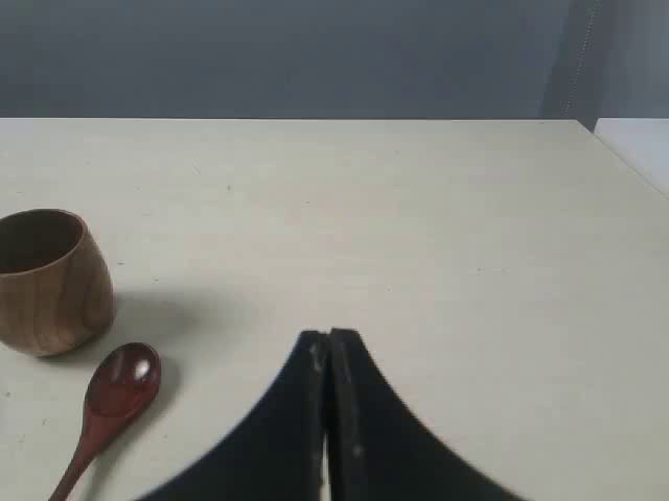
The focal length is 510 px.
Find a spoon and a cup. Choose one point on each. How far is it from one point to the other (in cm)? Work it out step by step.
Spoon: at (123, 385), depth: about 30.1 cm
Cup: at (56, 302), depth: about 30.4 cm
Offset in the image plane: about 6.3 cm
Depth offset = 30.4 - 30.1 = 0.3 cm
Total distance = sqrt(offset in the image plane^2 + depth offset^2) = sqrt(6.3^2 + 0.3^2) = 6.3 cm
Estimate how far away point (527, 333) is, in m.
0.366
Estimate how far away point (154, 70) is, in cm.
86.2
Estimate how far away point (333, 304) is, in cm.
38.5
